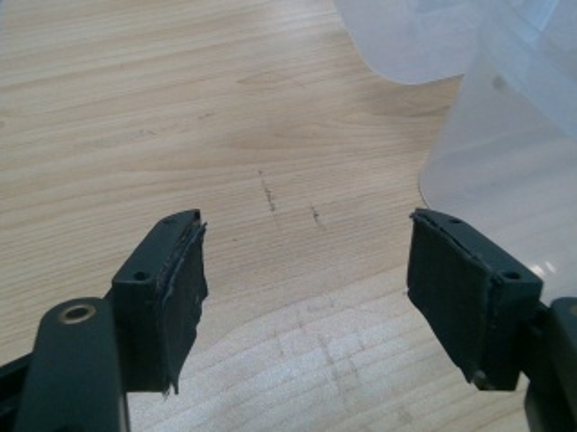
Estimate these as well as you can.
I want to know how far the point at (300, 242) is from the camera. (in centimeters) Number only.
20.3
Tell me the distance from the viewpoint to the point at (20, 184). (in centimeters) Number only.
21.4
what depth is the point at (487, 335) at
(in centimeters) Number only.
7.6
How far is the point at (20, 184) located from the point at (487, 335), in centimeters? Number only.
23.9
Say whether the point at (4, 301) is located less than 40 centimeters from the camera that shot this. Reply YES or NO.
YES
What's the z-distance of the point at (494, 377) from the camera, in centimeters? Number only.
7.8
